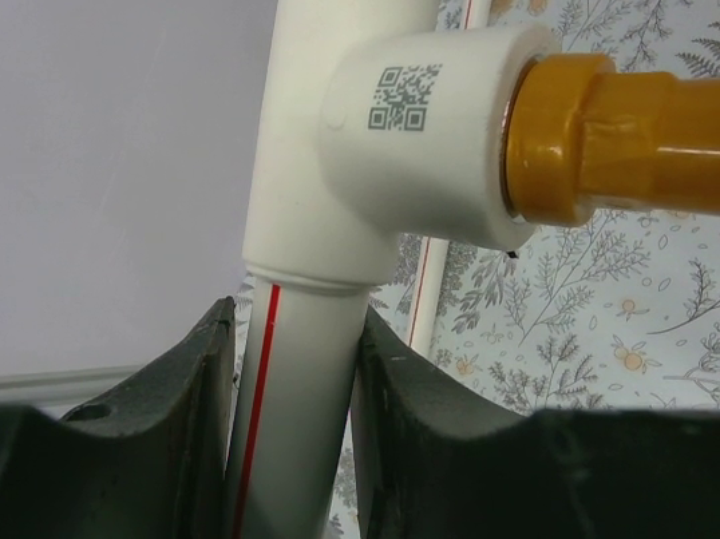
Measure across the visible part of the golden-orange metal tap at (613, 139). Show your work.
Real span ~ 2.3 cm
Edges: (613, 64), (613, 206)
Span in the image = 206 - 64 = 142 px
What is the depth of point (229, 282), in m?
0.723
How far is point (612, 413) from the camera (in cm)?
3.4
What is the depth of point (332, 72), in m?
0.102
